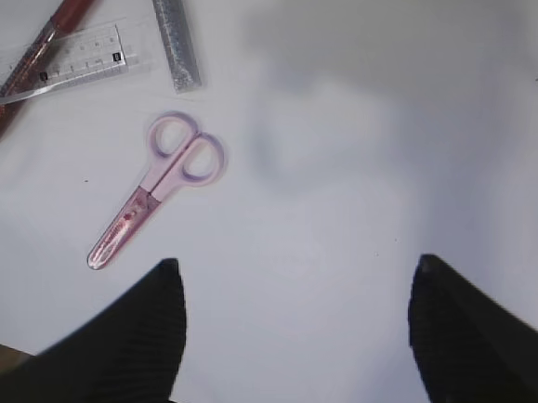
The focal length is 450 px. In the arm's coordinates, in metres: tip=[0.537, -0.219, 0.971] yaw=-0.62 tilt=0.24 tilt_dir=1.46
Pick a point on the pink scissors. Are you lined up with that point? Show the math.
Pink scissors: at (168, 175)
Spot straight below the gripper: (322, 154)
Error right in the picture ≈ -0.101 m
Error up in the picture ≈ -0.014 m
Picture right, in the arm's axes = (cos(yaw), sin(yaw)) = (cos(-0.62), sin(-0.62)) = (0.814, -0.581)
Picture up, in the arm's axes = (-sin(yaw), cos(yaw)) = (0.581, 0.814)
Move = error right × picture right + error up × picture up = -0.101 × (0.814, -0.581) + (-0.014) × (0.581, 0.814) = (-0.090, 0.047) m
Target = tip + move = (0.537, -0.219) + (-0.090, 0.047) = (0.447, -0.172) m
Distance to move = √((-0.090)² + 0.047²) = 0.102 m
Lined up (within 0.02 m)? 0.102 ≥ 0.02, so no
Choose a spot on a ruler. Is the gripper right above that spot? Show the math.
Ruler: at (91, 56)
Spot straight below the gripper: (322, 154)
Error right in the picture ≈ -0.144 m
Error up in the picture ≈ 0.061 m
Picture right, in the arm's axes = (cos(yaw), sin(yaw)) = (cos(-0.62), sin(-0.62)) = (0.814, -0.581)
Picture up, in the arm's axes = (-sin(yaw), cos(yaw)) = (0.581, 0.814)
Move = error right × picture right + error up × picture up = -0.144 × (0.814, -0.581) + 0.061 × (0.581, 0.814) = (-0.082, 0.133) m
Target = tip + move = (0.537, -0.219) + (-0.082, 0.133) = (0.455, -0.086) m
Distance to move = √((-0.082)² + 0.133²) = 0.156 m
Lined up (within 0.02 m)? 0.156 ≥ 0.02, so no
